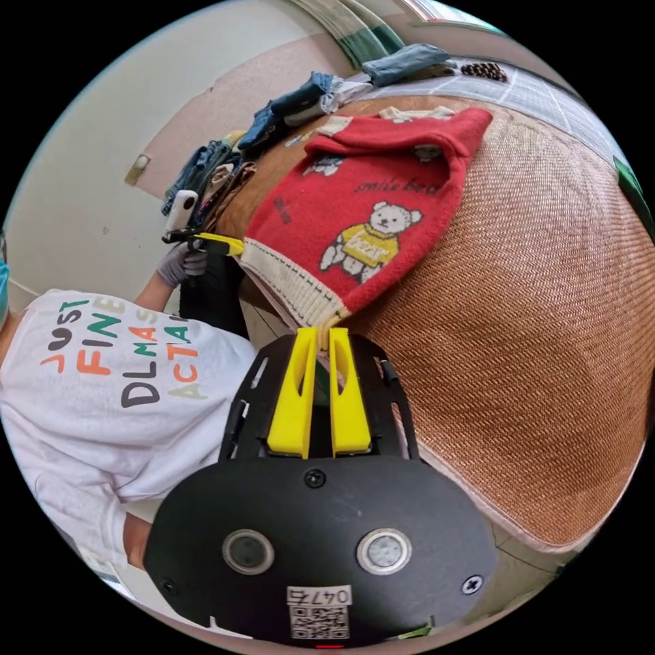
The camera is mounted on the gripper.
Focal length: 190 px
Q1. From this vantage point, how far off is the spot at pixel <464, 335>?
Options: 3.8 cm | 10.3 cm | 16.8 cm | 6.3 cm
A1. 16.8 cm

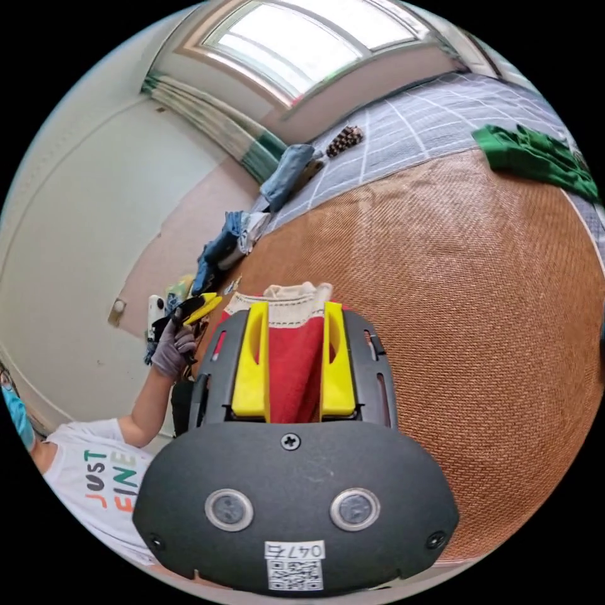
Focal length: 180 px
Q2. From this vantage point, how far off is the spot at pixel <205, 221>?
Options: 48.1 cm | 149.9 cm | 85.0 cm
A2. 149.9 cm

